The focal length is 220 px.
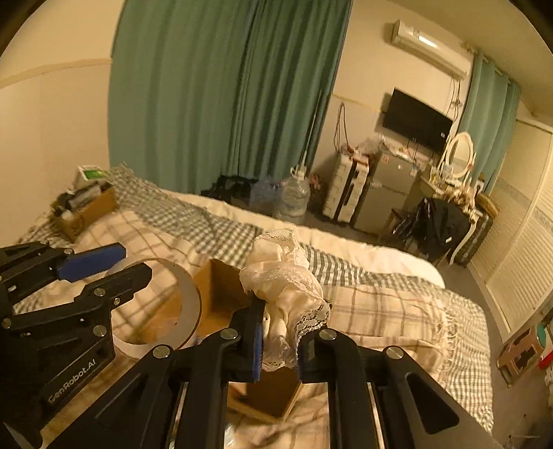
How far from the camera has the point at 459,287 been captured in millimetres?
1546

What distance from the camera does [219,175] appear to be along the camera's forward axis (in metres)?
2.305

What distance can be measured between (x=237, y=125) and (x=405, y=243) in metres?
1.903

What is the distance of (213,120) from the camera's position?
5.727ft

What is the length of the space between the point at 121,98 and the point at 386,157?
191.0cm

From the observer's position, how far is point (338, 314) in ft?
1.217

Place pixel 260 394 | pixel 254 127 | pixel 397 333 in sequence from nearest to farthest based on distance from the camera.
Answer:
1. pixel 260 394
2. pixel 397 333
3. pixel 254 127

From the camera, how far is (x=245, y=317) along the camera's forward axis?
0.298ft

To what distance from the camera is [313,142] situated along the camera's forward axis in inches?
83.80

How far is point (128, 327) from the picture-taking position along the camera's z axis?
0.907 feet

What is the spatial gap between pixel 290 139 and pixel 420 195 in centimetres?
142.0

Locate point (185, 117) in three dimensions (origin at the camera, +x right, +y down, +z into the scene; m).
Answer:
(-0.631, -0.755, 1.316)

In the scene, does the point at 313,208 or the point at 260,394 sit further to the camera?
the point at 313,208

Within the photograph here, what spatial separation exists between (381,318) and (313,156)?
204.2 cm

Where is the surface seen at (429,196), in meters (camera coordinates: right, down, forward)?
(1.412, -0.279, 1.666)

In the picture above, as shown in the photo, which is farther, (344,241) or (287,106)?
(287,106)

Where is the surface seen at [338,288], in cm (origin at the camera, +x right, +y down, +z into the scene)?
(12.1, 12.3, 40.3)

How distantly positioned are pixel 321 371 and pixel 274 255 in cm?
7.4

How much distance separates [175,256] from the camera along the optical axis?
42.4cm

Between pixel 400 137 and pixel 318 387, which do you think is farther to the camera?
pixel 400 137

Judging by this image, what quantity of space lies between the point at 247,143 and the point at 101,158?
1747 mm

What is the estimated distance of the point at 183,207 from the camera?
0.614 meters

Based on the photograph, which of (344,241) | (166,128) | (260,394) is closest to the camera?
(260,394)
